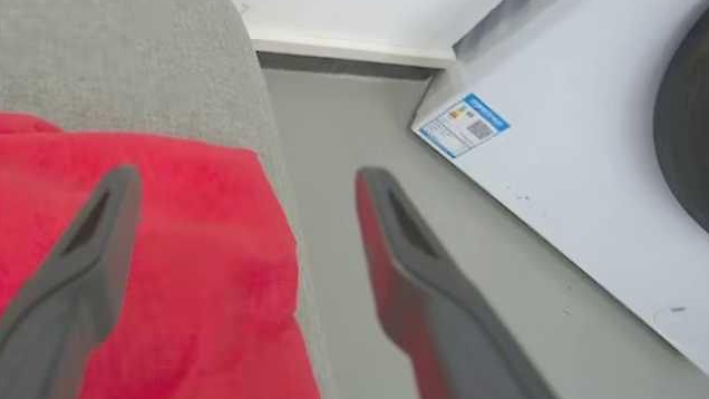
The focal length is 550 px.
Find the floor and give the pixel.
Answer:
[343,132]

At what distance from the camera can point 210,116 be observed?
27.9 centimetres

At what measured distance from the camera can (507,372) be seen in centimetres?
7.3

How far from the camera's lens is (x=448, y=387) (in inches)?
2.90

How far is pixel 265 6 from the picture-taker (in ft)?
2.021

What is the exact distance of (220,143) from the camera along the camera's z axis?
10.78 inches

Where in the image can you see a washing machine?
(644, 143)

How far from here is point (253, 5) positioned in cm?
61.0

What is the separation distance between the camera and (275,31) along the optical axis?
0.664 meters
